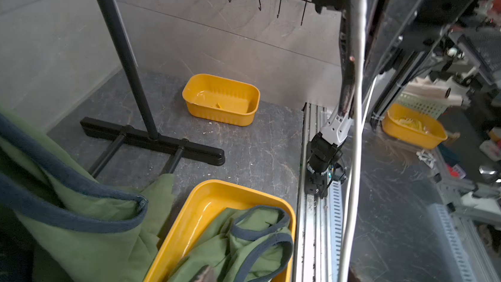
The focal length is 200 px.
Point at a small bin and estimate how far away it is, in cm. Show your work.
Location: (395, 128)
Edge pixels: (385, 116), (445, 139)
Size in pixels = sqrt((445 - 385)^2 + (139 - 116)^2) = 64 px
True size: about 25.1 cm
Distance from the camera = focal length * true size / size in pixels = 200 * 25.1 / 64 = 78.4 cm
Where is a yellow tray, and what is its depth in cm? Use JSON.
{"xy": [220, 99], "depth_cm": 75.7}
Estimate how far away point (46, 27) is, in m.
0.529
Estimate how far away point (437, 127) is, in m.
0.844
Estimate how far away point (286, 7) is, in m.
0.623
